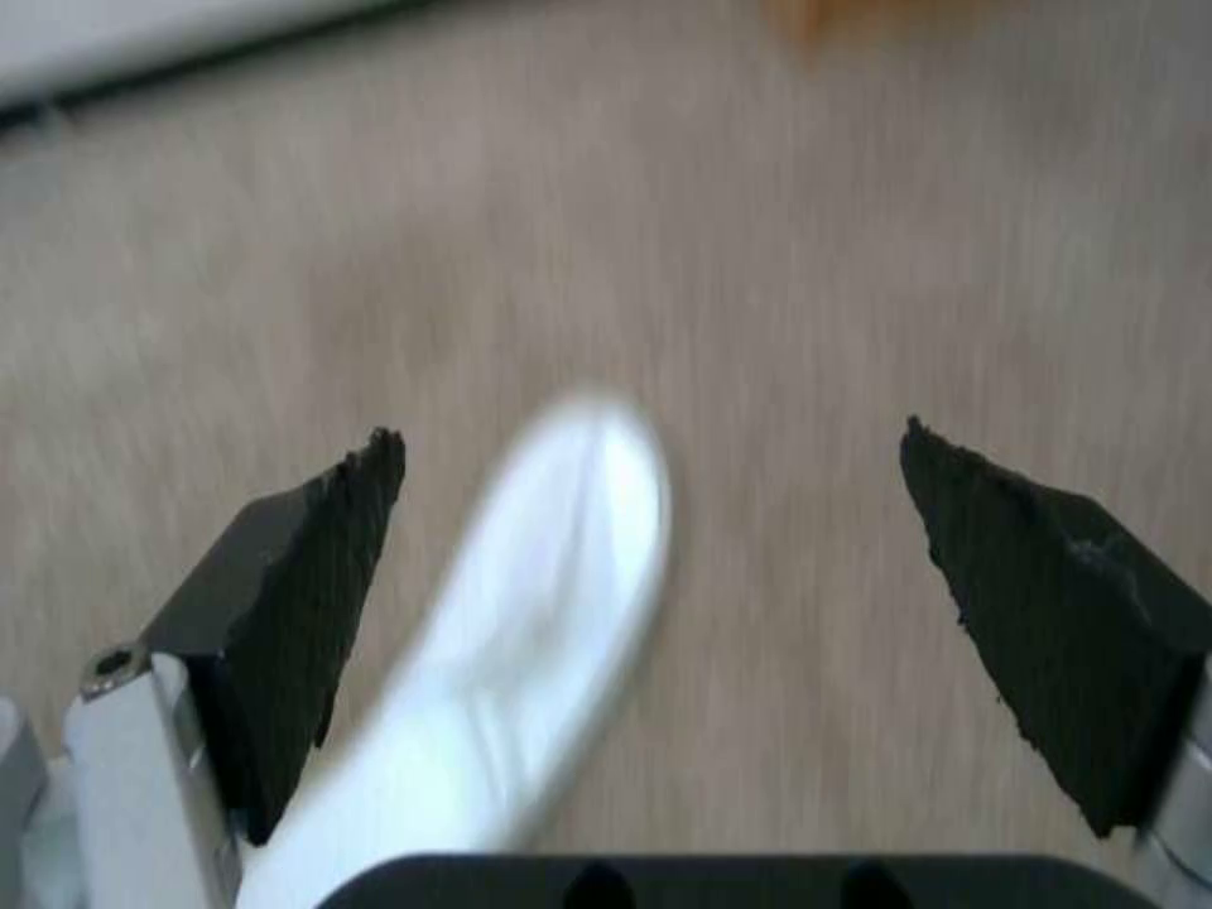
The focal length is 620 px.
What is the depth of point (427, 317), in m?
0.482
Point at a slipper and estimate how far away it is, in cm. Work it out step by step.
Location: (481, 721)
Endpoints: (416, 645), (580, 753)
Size in pixels = √((580 − 416)² + (753 − 645)²) = 196 px
Real size ≈ 9.2 cm
Depth = focal length × real size / size in pixels = 620 × 9.2 / 196 = 29.1 cm
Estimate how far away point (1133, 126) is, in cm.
47.3
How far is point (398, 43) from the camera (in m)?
0.823
